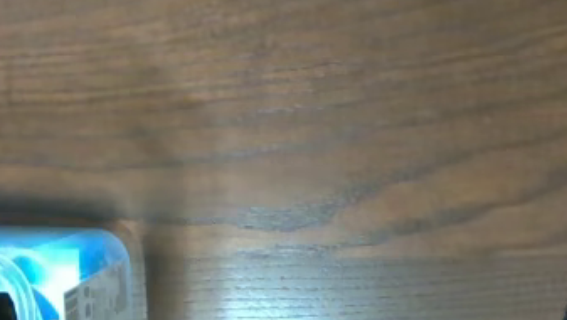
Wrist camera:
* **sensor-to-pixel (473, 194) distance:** 0.245 m
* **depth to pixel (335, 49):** 0.255 m
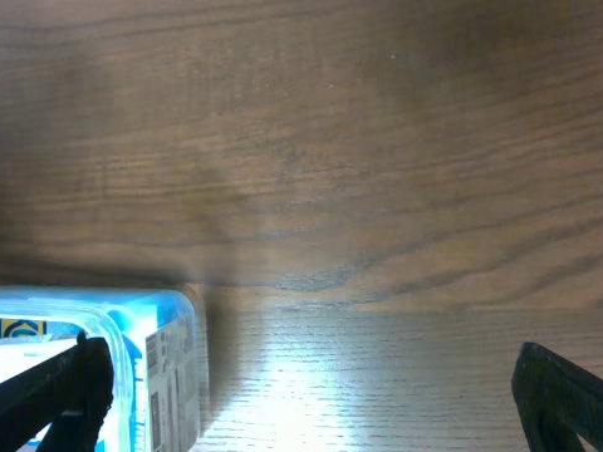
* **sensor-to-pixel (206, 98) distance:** 0.278 m
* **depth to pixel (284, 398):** 0.272 m
